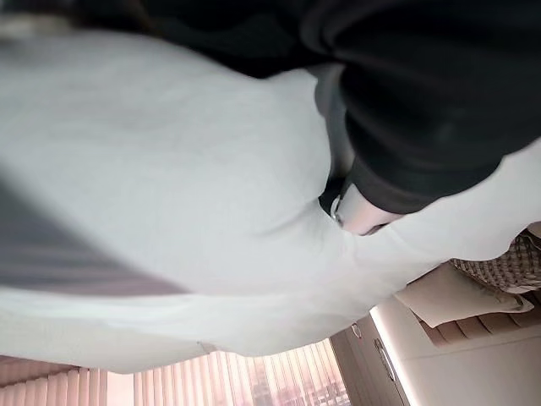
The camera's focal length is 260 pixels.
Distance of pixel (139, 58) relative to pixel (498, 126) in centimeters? 9.1
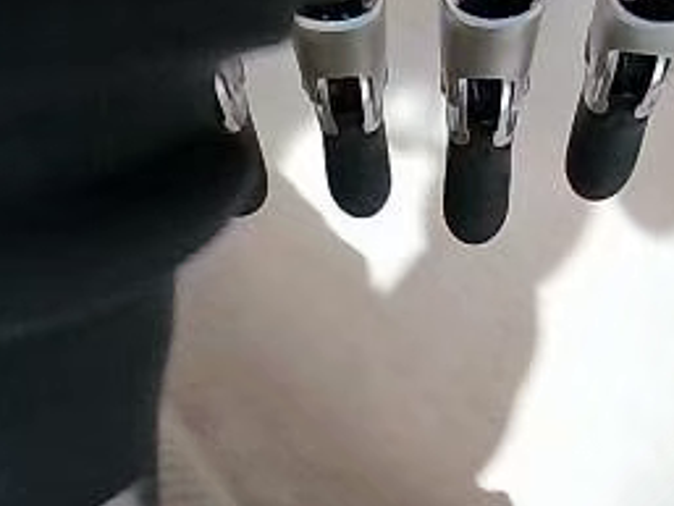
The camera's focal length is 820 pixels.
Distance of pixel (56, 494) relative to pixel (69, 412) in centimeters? 0.8
